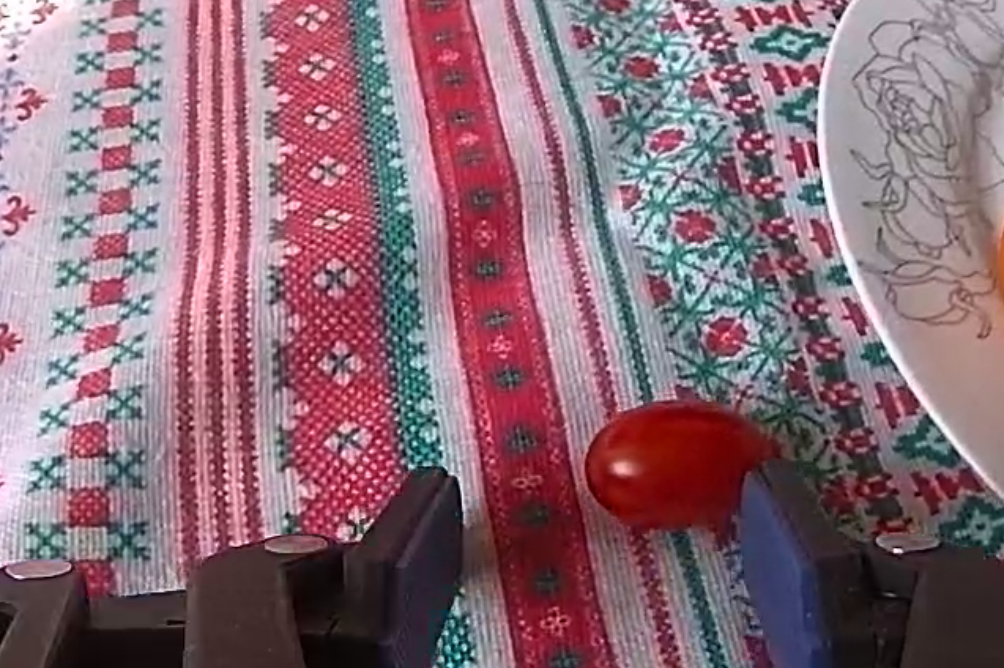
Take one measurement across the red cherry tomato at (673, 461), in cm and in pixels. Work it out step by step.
True span ≈ 2.2 cm
Edges: (629, 524), (713, 404)
Span in the image = √((713 - 629)² + (524 - 404)²) = 146 px
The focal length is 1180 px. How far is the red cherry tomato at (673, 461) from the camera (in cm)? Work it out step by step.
Distance = focal length · true span / span in the image = 1180 · 2.2 / 146 = 17.8 cm
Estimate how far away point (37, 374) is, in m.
0.179
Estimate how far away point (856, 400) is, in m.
0.192
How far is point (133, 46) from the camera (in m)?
0.232
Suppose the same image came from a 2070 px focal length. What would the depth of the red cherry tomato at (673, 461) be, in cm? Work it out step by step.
Distance = focal length · true span / span in the image = 2070 · 2.2 / 146 = 31.2 cm
